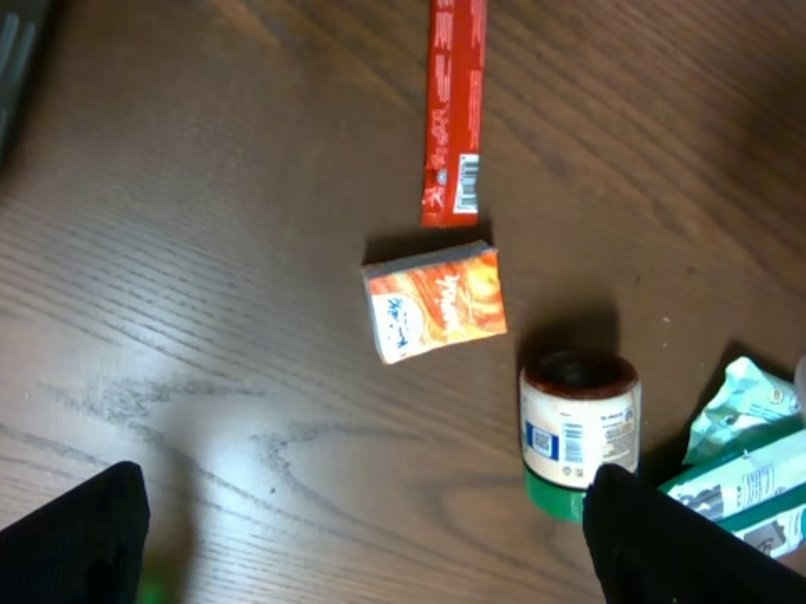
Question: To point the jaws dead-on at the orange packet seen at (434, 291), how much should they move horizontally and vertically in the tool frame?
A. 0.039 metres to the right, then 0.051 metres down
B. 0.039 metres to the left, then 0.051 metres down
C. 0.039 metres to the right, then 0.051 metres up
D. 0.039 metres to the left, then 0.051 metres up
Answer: A

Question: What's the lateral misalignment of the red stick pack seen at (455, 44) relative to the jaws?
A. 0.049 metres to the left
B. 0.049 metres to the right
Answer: B

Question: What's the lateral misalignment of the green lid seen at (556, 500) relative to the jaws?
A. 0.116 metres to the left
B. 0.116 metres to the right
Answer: B

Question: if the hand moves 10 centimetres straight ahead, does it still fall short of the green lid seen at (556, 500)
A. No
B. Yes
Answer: B

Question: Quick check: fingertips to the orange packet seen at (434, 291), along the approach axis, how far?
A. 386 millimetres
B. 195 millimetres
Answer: B

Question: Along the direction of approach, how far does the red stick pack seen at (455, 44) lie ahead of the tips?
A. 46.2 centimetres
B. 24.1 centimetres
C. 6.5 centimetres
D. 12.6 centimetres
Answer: B

